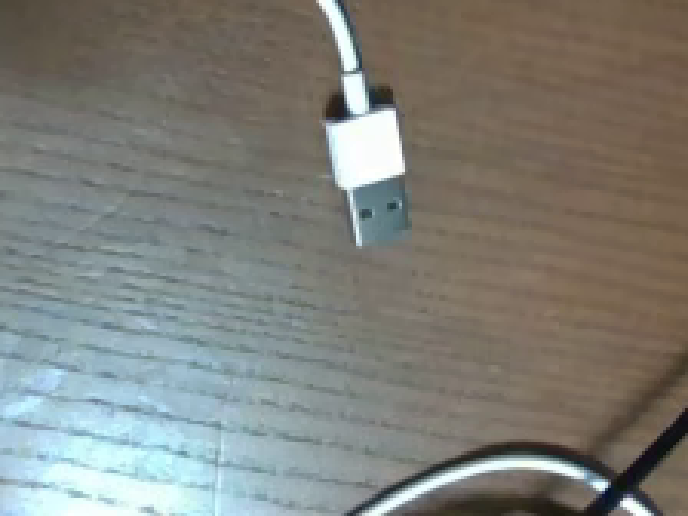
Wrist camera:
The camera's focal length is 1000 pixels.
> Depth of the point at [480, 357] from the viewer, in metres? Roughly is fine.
That's 0.22 metres.
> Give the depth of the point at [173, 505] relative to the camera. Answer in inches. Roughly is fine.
Roughly 8 inches.
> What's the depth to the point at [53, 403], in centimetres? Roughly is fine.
I'd say 20 centimetres.
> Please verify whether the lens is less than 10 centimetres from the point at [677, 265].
No
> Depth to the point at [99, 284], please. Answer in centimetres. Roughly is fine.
Somewhere near 20 centimetres.
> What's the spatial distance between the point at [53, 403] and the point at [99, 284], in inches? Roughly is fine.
Just about 1 inch.
